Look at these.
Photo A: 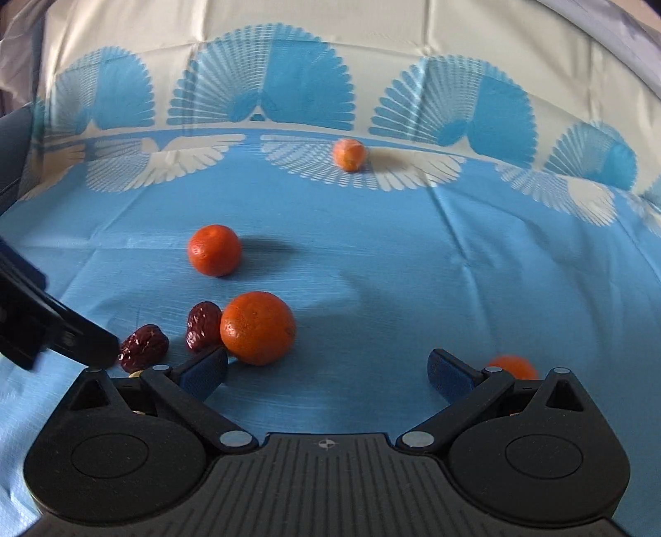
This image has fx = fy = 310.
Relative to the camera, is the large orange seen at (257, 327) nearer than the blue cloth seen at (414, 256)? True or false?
True.
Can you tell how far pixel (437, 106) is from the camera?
Maybe 360 millimeters.
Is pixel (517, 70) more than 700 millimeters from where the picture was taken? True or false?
False.
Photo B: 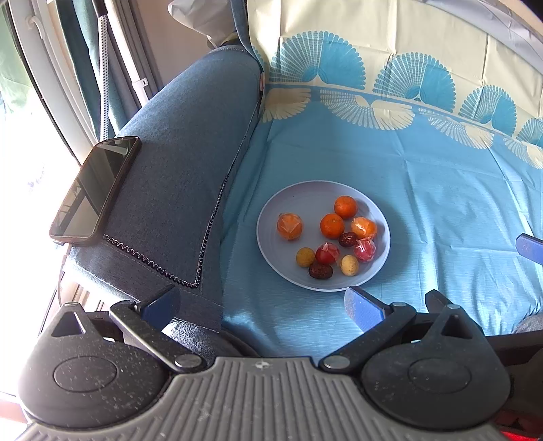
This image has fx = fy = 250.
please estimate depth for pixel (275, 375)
About 56 millimeters.
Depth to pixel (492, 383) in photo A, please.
About 79 millimeters.
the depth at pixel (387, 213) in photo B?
The camera is 389 millimeters from pixel (387, 213) in photo B.
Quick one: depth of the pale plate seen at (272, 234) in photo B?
About 360 millimeters from the camera.
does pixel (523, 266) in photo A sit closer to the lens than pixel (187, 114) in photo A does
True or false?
True.
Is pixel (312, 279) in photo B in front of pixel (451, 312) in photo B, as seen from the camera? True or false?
False.
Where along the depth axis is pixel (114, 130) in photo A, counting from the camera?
I'd estimate 365 millimeters.
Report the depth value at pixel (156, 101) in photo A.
I'd say 353 millimeters.
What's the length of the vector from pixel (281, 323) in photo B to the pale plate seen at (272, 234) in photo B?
Straight line: 125 millimeters.
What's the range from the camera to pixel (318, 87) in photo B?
Maybe 597 millimeters.
